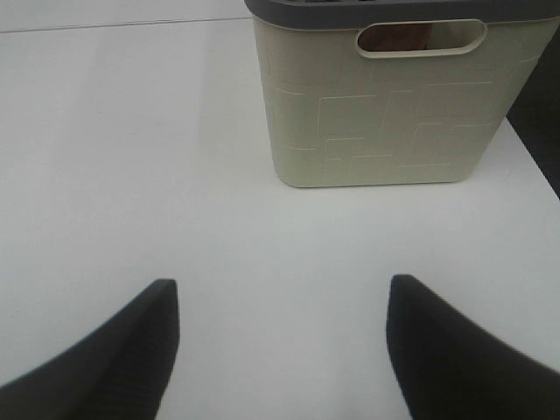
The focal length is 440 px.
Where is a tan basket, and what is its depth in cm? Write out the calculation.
Position in the image: (395, 114)
Endpoints: (263, 94), (518, 94)
Size in the image = 518 - 263 = 255 px
True size ≈ 21.9 cm
Depth = focal length · true size / size in the image = 440 · 21.9 / 255 = 37.8 cm
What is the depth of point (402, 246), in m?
0.42
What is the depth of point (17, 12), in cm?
73.5
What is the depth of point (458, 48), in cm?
33.8
